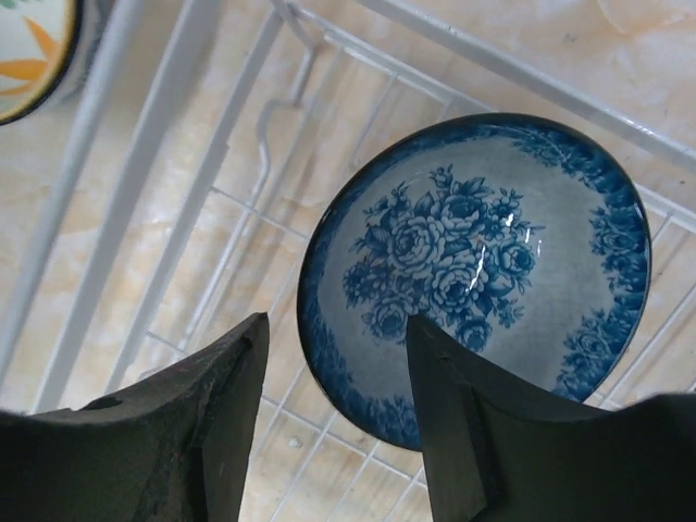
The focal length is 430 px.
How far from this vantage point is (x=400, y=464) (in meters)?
0.266

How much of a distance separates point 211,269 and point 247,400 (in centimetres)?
14.9

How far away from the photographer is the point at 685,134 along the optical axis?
21.0cm

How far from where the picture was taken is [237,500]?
11.2cm

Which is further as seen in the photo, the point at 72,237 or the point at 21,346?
the point at 21,346

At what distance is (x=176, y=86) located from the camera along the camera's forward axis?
23.6 centimetres

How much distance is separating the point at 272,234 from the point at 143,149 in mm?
90

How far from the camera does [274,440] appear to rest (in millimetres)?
273

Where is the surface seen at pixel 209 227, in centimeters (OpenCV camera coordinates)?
(-8.1, -2.2, 25.0)

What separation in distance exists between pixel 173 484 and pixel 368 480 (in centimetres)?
23.0

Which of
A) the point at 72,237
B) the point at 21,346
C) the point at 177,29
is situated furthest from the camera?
the point at 21,346

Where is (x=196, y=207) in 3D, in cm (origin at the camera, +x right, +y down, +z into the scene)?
(-8.9, -3.4, 24.9)

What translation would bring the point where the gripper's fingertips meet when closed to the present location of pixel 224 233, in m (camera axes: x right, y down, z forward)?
(-0.069, -0.039, 0.101)

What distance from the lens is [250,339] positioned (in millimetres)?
125

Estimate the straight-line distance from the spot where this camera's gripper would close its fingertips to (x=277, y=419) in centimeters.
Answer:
15.0

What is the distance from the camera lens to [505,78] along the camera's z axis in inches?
8.46

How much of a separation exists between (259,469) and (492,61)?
27.9 centimetres

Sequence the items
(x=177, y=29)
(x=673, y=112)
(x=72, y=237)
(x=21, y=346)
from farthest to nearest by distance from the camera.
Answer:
(x=21, y=346), (x=72, y=237), (x=177, y=29), (x=673, y=112)

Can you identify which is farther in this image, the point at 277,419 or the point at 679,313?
the point at 277,419

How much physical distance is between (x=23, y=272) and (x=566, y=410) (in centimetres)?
31.8

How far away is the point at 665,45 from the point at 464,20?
9.6 centimetres

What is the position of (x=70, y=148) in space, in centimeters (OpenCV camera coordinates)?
(-16.5, -6.9, 25.1)

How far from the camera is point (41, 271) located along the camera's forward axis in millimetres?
270

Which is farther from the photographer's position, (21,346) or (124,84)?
(21,346)

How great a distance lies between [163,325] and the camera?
0.267 m

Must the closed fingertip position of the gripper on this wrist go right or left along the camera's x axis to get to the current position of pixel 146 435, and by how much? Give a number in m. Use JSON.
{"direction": "left", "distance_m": 0.025}

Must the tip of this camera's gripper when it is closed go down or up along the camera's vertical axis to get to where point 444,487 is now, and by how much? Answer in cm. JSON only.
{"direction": "down", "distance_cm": 3.3}
